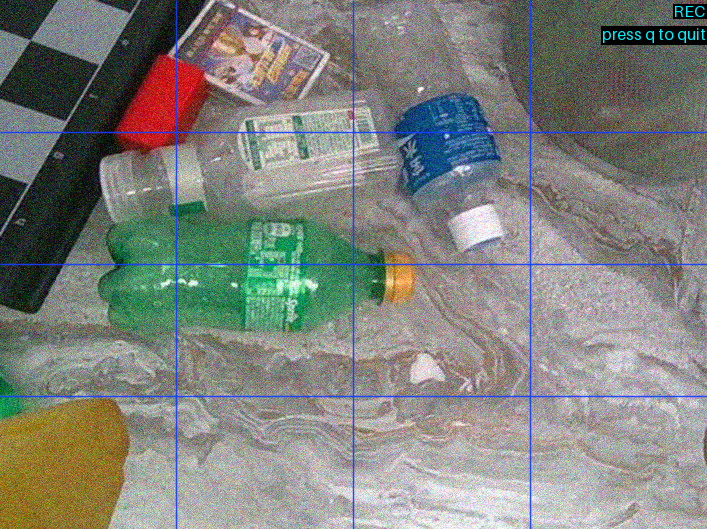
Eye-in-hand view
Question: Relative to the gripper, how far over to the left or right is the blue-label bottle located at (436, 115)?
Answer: Right 1.4 centimetres.

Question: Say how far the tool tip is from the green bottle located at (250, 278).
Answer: About 21.1 centimetres.

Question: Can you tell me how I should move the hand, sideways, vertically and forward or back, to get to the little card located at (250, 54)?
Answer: Left 10.6 centimetres / up 0.2 centimetres / forward 31.8 centimetres.

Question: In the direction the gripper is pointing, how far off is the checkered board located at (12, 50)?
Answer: About 25.9 centimetres.

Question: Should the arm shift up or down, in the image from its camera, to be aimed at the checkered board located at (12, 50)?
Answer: Up.

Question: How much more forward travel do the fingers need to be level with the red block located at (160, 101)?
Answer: About 26.8 centimetres.

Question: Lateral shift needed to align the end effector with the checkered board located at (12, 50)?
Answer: Left 22.5 centimetres.

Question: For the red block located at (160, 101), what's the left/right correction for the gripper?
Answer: Left 15.0 centimetres.

